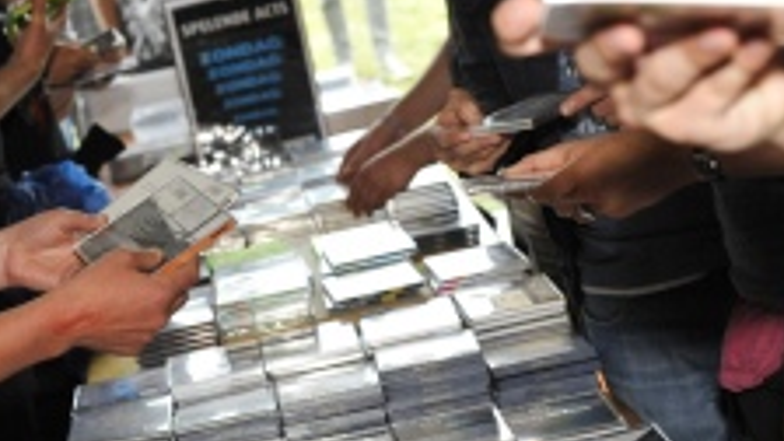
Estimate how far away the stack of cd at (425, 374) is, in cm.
237.3
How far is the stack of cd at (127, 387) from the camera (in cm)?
270.8
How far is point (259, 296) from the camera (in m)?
2.98
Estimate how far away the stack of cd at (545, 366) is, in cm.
235.5
